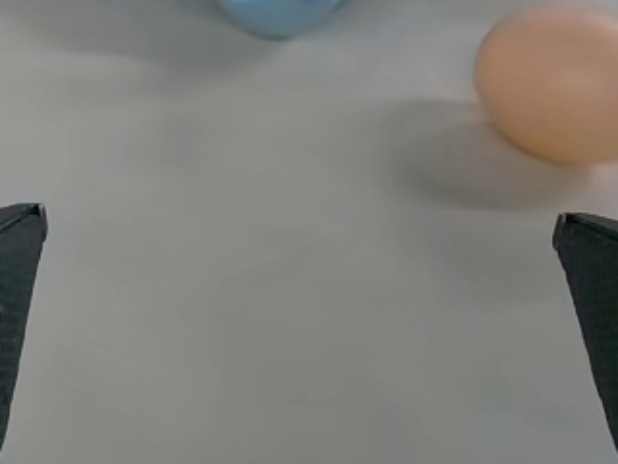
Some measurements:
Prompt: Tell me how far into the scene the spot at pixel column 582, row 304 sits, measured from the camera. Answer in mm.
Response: About 101 millimetres.

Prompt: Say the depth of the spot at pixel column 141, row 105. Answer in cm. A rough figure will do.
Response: About 20 centimetres.

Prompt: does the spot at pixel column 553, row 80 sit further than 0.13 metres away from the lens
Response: Yep.

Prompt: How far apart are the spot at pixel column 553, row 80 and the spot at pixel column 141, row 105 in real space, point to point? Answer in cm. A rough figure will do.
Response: About 11 centimetres.

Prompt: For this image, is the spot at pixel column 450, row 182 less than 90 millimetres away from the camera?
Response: Nope.

